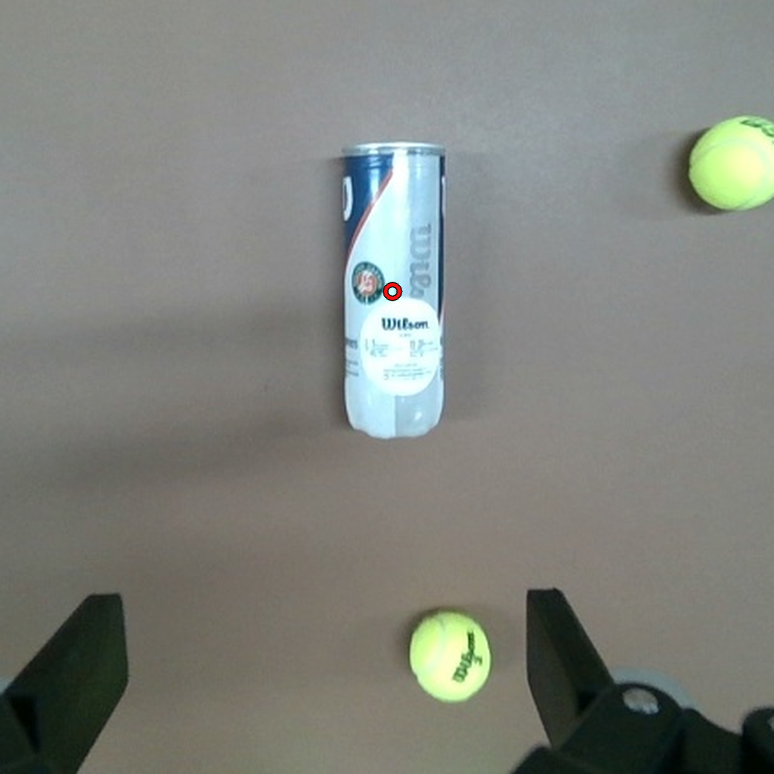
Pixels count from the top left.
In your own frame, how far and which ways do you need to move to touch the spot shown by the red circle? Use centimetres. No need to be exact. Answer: Right by 3cm, up by 7cm, forward by 32cm
